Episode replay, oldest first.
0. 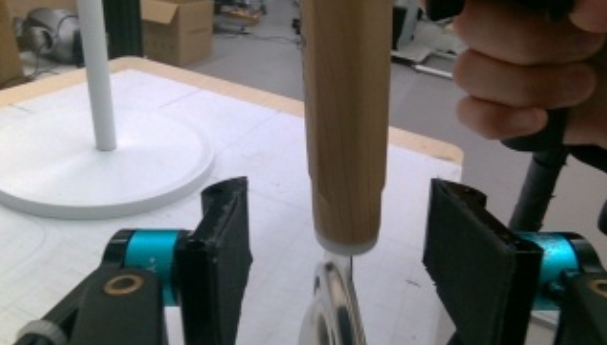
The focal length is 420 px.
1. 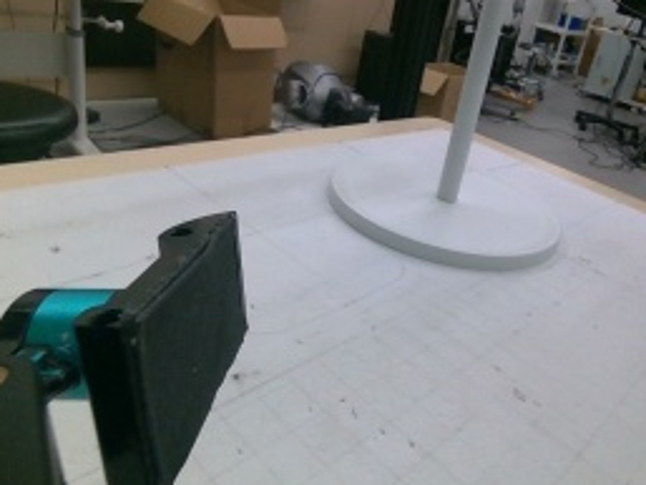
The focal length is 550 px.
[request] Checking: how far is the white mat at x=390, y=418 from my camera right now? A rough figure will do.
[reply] 10 inches
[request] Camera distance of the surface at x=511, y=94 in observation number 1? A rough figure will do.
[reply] 146 inches
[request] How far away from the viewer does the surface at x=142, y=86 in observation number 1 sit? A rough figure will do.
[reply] 106 inches
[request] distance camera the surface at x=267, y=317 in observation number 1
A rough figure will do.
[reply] 13 inches
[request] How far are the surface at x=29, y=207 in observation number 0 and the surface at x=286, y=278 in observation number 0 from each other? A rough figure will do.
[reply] 8 inches
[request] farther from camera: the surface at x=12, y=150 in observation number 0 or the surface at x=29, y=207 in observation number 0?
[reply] The surface at x=12, y=150 in observation number 0
